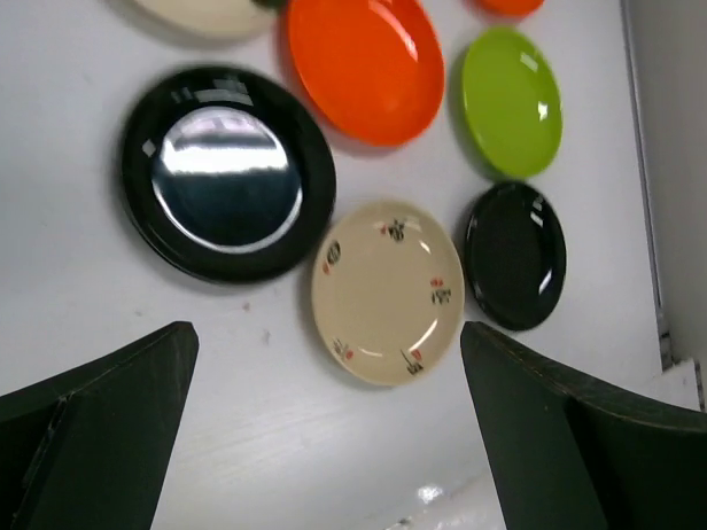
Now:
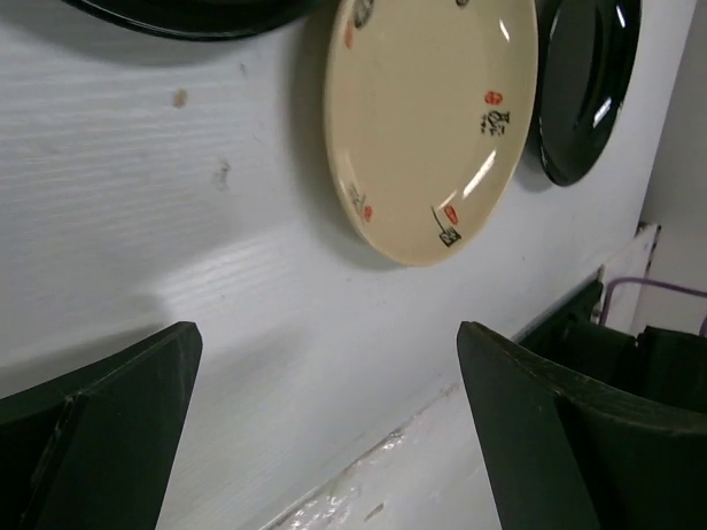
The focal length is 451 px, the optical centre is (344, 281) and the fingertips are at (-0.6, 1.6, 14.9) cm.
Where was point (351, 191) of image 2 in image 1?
[335, 343]
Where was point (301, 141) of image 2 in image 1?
[307, 320]
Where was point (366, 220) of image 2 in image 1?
[347, 359]
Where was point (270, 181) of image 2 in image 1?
[291, 340]
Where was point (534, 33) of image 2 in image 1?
[450, 244]
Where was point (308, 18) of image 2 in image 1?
[306, 263]
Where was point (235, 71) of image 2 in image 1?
[272, 293]
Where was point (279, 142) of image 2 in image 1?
[295, 321]
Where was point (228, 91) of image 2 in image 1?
[269, 301]
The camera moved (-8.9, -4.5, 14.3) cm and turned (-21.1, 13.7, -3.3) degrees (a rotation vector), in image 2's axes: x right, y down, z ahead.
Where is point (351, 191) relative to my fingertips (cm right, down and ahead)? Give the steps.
Same point in image 1: (335, 343)
Lens distortion: small
With the camera's turn undone = (335, 343) rotated by (21.1, -13.7, 3.3) degrees = (223, 169)
Shift in x = 223 - 351 = -128 px
Pixels from centre = 223 - 344 = -121 px
Depth = (focal length × move right - pixels from centre × move ahead) / shift = (451 × (-8.9) - (-121) × 14.3) / (-128) = (-4013.9 - (-1730.3)) / (-128) = -2283.6 / (-128) = 17.8 cm
Right of the camera = (x - centre x) × depth / focal length = (351 - 344) × 17.8 / 451 = 0.3 cm
Down from the camera = (y - centre y) × depth / focal length = (191 - 281) × 17.8 / 451 = -3.6 cm
From the fingertips = (right, down, depth) - fingertips = (0.3, -3.6, 17.8) - (-0.6, 1.6, 14.9) = (0.9, -5.2, 2.9) cm
If I closed now, would that point be between the fingertips? no
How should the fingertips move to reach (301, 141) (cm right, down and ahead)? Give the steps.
Same point in image 1: (307, 320)
Lens distortion: small
With the camera's turn undone = (307, 320) rotated by (21.1, -13.7, 3.3) degrees = (192, 141)
Shift in x = 192 - 301 = -109 px
Pixels from centre = 192 - 344 = -152 px
Depth = (focal length × move right - pixels from centre × move ahead) / shift = (451 × (-8.9) - (-152) × 14.3) / (-109) = (-4013.9 - (-2173.6)) / (-109) = -1840.3 / (-109) = 16.9 cm
Right of the camera = (x - centre x) × depth / focal length = (301 - 344) × 16.9 / 451 = -1.6 cm
Down from the camera = (y - centre y) × depth / focal length = (141 - 281) × 16.9 / 451 = -5.2 cm
From the fingertips = (right, down, depth) - fingertips = (-1.6, -5.2, 16.9) - (-0.6, 1.6, 14.9) = (-1.0, -6.8, 2.0) cm
If I closed now, would that point be between the fingertips? no
